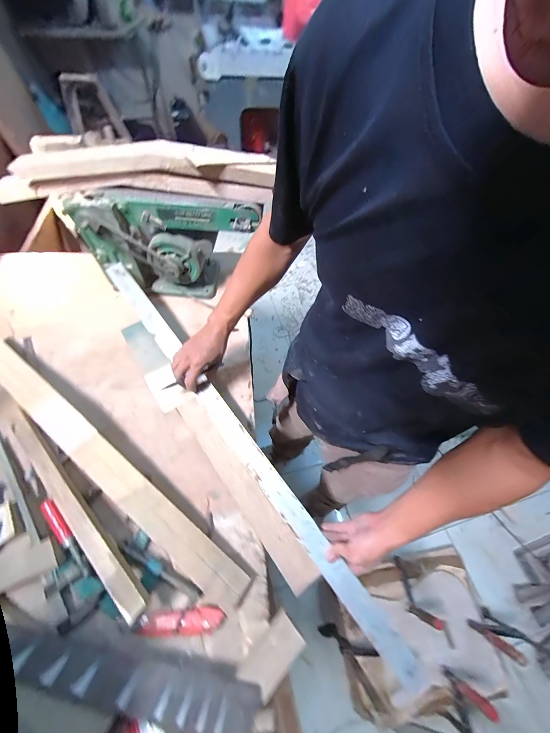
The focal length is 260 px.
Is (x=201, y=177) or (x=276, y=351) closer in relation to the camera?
(x=201, y=177)

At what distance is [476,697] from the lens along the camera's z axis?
0.683 meters

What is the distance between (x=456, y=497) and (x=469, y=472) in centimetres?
3.9

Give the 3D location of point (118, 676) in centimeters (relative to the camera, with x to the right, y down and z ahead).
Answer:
(-22.6, 44.6, 37.4)

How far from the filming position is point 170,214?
59.7 cm

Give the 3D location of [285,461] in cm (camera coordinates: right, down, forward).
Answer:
(4.8, 42.6, 117.2)

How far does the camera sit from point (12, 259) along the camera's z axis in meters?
0.759

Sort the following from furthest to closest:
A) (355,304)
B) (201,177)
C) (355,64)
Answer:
(201,177) → (355,304) → (355,64)

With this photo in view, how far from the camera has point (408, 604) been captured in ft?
2.931

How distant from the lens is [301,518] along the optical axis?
50.5 centimetres

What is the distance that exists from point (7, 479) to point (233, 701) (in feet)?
1.767

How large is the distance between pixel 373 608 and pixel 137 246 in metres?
0.902

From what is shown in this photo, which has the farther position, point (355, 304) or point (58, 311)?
point (58, 311)

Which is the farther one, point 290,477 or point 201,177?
point 290,477

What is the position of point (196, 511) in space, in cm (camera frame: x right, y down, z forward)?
(-15.7, 29.1, 52.3)

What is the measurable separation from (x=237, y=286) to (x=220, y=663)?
632 mm

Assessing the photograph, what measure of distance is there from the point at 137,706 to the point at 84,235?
0.862m

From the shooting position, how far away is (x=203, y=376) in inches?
22.69

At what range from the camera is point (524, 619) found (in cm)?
97.6

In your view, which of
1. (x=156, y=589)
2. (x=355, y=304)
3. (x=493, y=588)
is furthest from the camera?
(x=493, y=588)

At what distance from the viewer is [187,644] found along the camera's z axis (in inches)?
16.94

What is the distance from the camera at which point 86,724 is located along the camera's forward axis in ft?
1.190

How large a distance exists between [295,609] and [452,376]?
45.96 inches
